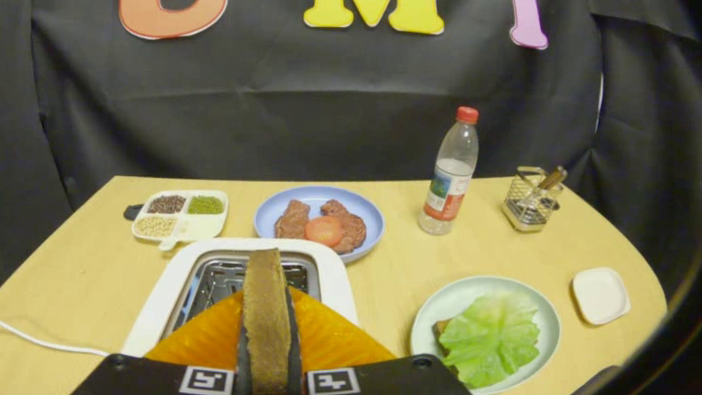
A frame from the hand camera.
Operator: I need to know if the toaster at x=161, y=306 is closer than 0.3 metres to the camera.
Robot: yes
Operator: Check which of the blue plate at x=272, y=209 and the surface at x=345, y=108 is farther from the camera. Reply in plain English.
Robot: I'd go with the surface at x=345, y=108.
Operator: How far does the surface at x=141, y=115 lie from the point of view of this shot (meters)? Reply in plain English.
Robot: Looks like 0.557 metres.
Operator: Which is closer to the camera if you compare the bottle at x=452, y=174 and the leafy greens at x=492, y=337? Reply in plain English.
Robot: That would be the leafy greens.
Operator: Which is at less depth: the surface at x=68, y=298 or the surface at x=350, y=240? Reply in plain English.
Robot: The surface at x=68, y=298 is nearer the lens.
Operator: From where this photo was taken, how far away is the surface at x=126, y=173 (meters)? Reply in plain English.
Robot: I'd estimate 0.619 metres.
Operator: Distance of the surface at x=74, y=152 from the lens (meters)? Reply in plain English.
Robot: Its depth is about 0.535 metres.
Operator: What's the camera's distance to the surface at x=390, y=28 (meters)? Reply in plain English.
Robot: Depth: 0.615 metres.
